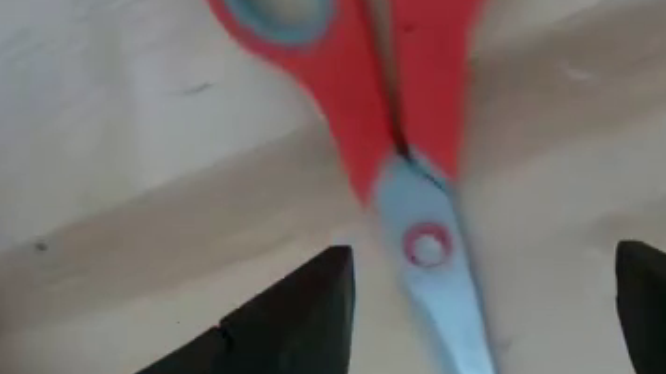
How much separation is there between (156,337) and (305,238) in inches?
1.84

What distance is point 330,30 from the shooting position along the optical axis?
0.388 feet

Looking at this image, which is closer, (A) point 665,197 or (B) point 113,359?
(A) point 665,197

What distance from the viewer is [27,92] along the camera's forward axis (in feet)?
0.452

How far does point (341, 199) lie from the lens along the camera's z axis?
0.440ft

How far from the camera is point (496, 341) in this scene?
14.0 cm

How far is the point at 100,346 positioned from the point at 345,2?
10.4cm

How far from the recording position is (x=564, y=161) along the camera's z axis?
0.122 meters

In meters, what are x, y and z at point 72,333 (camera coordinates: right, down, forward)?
(-0.062, 0.035, 0.159)

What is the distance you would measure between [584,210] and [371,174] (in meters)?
0.047

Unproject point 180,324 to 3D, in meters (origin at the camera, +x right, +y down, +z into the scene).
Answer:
(-0.035, 0.033, 0.153)

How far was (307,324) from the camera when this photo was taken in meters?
0.080

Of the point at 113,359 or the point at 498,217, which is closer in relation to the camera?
the point at 498,217

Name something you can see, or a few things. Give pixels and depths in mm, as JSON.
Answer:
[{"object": "red-handled scissors", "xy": [431, 55], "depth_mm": 115}]

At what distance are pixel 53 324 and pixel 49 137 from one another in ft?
0.157

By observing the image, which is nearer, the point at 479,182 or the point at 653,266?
the point at 653,266

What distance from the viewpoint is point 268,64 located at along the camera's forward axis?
0.126m

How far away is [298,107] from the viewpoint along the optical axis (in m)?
0.128
